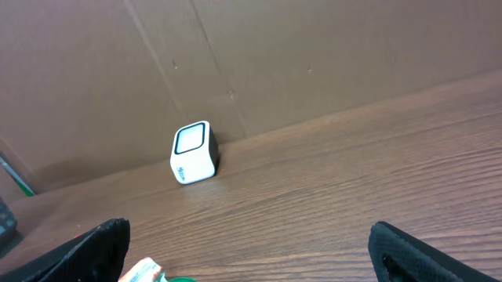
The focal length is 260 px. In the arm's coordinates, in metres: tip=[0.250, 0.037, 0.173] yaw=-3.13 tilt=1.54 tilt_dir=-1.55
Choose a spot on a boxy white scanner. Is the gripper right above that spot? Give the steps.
Boxy white scanner: at (194, 153)
Spot straight below the gripper: below the picture
Offset right in the picture ≈ -0.170 m
Offset up in the picture ≈ 0.387 m
Picture right, in the arm's axes = (cos(yaw), sin(yaw)) = (cos(-3.13), sin(-3.13)) = (-1.000, -0.012)
Picture up, in the arm's axes = (-sin(yaw), cos(yaw)) = (0.012, -1.000)
Move = offset right × picture right + offset up × picture up = -0.170 × (-1.000, -0.012) + 0.387 × (0.012, -1.000) = (0.175, -0.385) m
Target = tip + move = (0.250, 0.037) + (0.175, -0.385) = (0.425, -0.348) m
Length of the move = √(0.175² + (-0.385)²) = 0.423 m
Lined up (within 0.02 m)? 0.423 ≥ 0.02, so no
